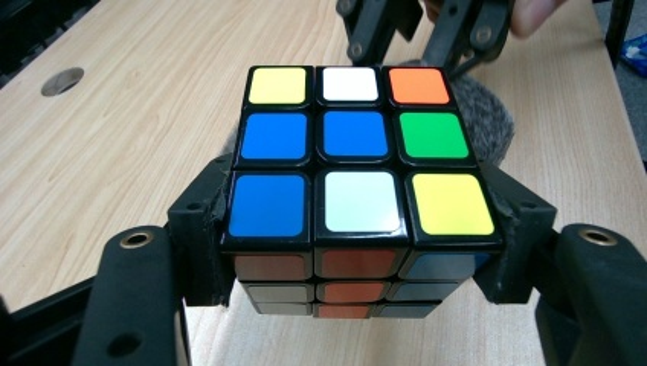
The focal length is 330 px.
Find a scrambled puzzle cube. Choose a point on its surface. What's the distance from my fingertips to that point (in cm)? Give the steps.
Where the fingertips would meet: pixel (353, 189), depth ≈ 11.2 cm
Scrambled puzzle cube: pixel (360, 234), depth ≈ 7.5 cm
Ahead = object depth - fingertip depth = 7.5 - 11.2 = -3.7 cm
Right of the fingertips ≈ -0.1 cm
Down from the fingertips ≈ 1.0 cm
Distance = sqrt(ahead^2 + right^2 + down^2) = sqrt((-3.7)^2 + (-0.1)^2 + 1.0^2) = 3.8 cm
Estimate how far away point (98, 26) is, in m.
0.43
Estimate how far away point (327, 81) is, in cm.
10.1
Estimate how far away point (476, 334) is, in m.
0.16
